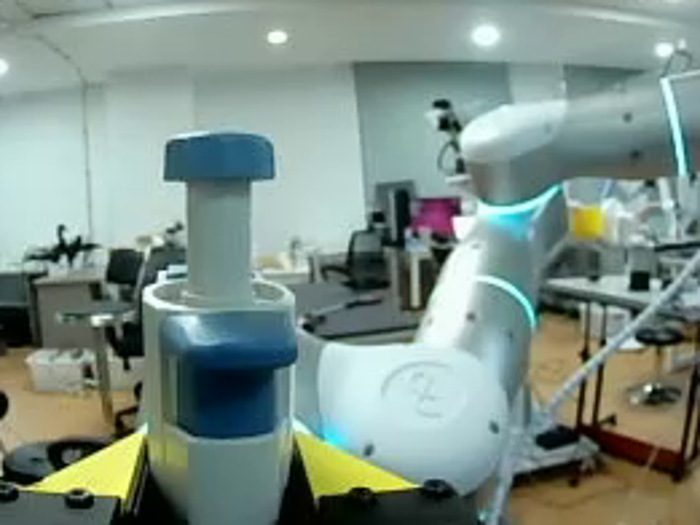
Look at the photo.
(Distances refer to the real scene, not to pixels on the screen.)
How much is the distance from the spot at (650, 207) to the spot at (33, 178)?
about 5.75 m

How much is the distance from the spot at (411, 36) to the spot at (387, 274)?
about 2.15 m

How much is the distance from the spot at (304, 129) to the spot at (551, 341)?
about 2.97 m

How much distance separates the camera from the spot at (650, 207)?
about 4.63 m

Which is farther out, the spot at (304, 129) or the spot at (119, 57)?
the spot at (304, 129)

